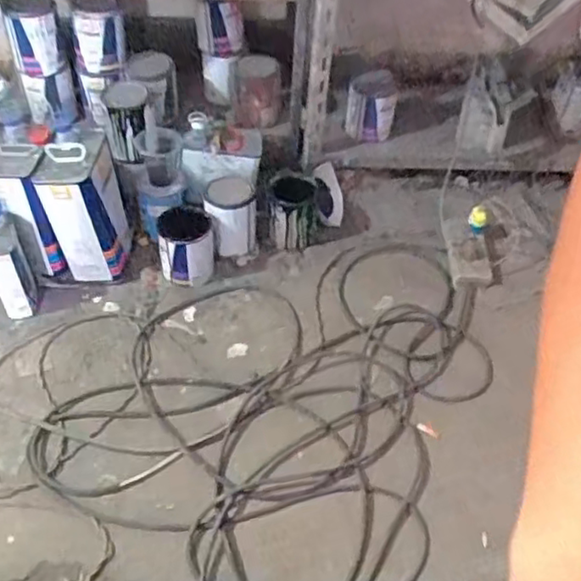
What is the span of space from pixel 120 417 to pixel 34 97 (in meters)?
0.76

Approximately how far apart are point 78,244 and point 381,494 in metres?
0.71

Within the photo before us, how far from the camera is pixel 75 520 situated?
1.01 m

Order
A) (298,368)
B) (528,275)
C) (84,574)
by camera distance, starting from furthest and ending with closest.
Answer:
1. (528,275)
2. (298,368)
3. (84,574)

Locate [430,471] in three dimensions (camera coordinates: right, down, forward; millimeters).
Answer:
(225, 291, 1076)

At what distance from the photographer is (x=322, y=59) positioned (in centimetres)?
122.8

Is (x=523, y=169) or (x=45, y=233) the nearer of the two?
(x=45, y=233)

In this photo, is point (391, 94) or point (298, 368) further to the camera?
point (391, 94)

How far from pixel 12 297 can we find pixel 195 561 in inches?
23.82

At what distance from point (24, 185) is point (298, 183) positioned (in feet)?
1.77

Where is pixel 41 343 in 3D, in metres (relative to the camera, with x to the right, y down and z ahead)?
(-0.469, 0.099, 1.231)

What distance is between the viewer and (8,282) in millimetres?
1198

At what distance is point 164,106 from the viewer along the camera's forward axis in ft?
4.38

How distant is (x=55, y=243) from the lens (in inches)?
49.03

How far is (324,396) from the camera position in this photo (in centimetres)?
117.1

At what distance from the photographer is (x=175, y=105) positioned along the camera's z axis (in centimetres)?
135.0

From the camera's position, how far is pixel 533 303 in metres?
1.31

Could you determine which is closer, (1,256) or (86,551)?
(86,551)

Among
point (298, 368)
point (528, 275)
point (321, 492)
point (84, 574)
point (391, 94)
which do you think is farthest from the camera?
point (391, 94)

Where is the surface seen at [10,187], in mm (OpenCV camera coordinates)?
(-486, -178, 1135)

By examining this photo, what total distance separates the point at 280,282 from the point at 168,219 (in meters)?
0.26

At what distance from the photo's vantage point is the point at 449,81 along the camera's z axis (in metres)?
1.61

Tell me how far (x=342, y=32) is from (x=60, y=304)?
0.79m
